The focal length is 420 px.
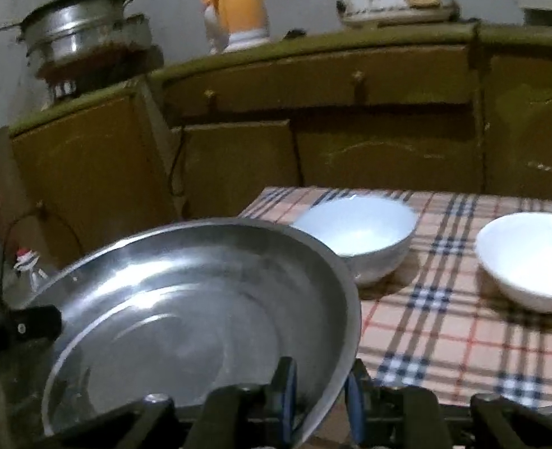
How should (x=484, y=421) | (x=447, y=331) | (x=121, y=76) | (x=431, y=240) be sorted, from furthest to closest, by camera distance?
1. (x=121, y=76)
2. (x=431, y=240)
3. (x=447, y=331)
4. (x=484, y=421)

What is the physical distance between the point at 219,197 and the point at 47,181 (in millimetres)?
498

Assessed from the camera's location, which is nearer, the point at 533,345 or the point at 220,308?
the point at 220,308

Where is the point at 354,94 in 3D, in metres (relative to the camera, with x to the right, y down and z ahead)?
(0.140, -0.242, 0.734)

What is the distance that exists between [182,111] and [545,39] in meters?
0.820

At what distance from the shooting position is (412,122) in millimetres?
725

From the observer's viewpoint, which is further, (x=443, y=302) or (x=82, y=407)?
(x=443, y=302)

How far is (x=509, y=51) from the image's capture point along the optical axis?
564 millimetres

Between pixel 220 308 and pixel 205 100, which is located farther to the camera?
pixel 205 100

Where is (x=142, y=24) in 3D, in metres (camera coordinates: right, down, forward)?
(-0.494, -0.732, 1.350)

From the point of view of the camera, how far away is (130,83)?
1006 millimetres

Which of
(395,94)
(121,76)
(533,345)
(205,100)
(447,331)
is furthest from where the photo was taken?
(121,76)

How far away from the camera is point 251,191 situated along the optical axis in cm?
100.1

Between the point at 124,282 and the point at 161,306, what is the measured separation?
0.032 meters

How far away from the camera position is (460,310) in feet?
1.221

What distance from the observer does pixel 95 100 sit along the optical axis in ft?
3.257

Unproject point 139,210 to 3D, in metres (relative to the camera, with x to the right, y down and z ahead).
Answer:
(-0.385, -0.045, 1.136)

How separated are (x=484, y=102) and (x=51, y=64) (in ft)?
3.478

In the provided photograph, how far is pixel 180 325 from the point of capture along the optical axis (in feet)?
0.710

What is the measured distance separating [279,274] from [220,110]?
795mm

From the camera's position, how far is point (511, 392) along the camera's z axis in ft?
0.893

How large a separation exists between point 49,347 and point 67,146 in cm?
97.0

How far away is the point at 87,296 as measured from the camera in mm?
233
